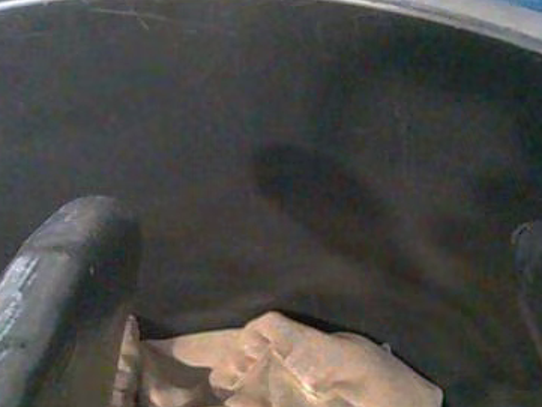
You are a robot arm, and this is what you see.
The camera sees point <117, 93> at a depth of 17.0 centimetres.
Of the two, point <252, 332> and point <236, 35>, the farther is point <252, 332>.
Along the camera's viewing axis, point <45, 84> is 16.8 centimetres out.
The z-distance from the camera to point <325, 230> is 20.7 centimetres.
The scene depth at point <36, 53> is 16.0 centimetres.
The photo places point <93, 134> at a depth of 18.2 centimetres.
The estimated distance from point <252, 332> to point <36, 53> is 13.5 centimetres.
